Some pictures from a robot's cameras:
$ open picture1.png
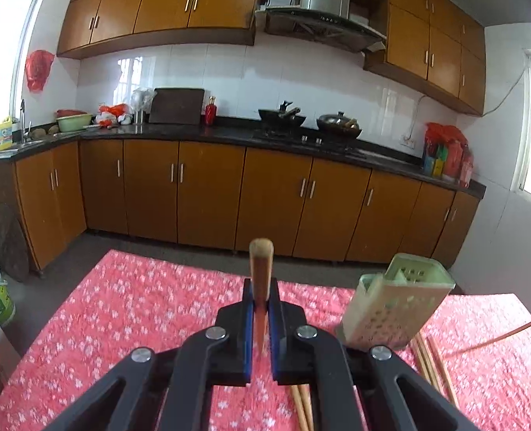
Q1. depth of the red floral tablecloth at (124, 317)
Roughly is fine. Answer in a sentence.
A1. I'd estimate 29 centimetres.

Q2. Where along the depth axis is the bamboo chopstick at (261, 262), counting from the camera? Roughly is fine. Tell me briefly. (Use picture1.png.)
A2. 9 centimetres or so.

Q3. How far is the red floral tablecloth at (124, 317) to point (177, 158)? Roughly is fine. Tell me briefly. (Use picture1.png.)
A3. Close to 114 centimetres.

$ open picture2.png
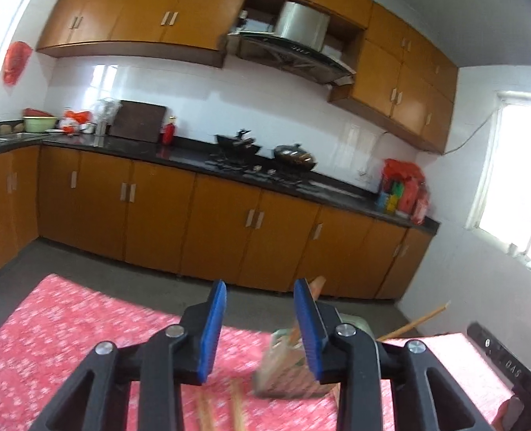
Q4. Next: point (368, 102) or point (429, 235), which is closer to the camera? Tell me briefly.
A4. Closer: point (368, 102)

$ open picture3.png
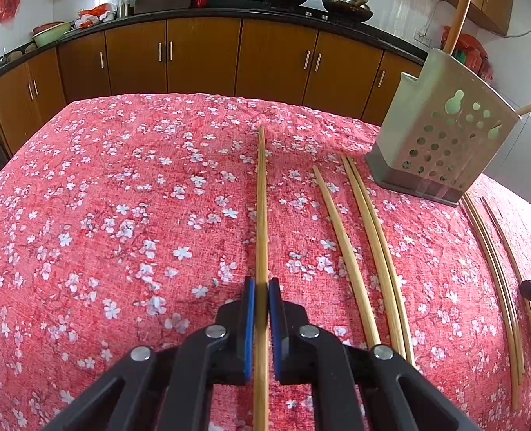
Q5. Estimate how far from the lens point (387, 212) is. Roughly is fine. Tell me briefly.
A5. About 19 centimetres from the camera.

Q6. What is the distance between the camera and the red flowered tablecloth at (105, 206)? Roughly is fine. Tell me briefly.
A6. Roughly 15 centimetres from the viewpoint.

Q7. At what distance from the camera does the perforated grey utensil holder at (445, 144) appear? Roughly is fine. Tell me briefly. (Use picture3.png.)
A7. About 17 centimetres from the camera.

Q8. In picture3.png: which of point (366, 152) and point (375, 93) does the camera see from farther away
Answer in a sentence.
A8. Point (375, 93) is more distant.

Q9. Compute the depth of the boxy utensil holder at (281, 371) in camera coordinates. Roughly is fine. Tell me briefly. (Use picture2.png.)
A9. Roughly 26 centimetres.

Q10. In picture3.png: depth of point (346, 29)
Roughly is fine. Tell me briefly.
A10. About 90 centimetres from the camera.

